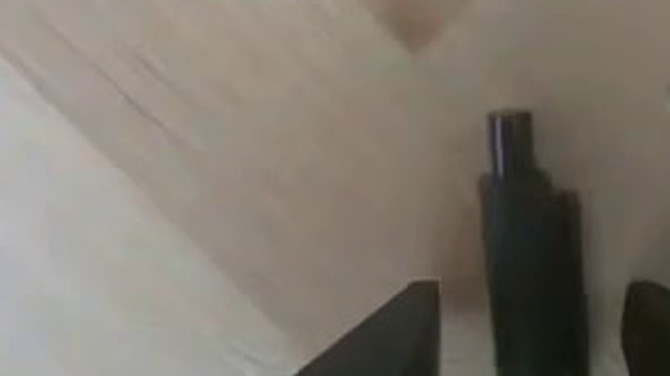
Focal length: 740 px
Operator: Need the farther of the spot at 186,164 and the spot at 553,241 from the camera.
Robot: the spot at 186,164
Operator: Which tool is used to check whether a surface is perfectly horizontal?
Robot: A spirit level
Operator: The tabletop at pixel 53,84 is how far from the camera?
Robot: 122mm
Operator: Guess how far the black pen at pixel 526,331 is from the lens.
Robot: 101mm
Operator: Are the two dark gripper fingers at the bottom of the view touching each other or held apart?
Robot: The two gripper fingers are held apart.
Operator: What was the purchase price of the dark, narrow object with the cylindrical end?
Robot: The price of that object cannot be determined from the photograph.
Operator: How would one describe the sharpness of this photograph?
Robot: Rather blurry and low in detail
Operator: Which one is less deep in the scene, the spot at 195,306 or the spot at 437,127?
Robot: the spot at 437,127
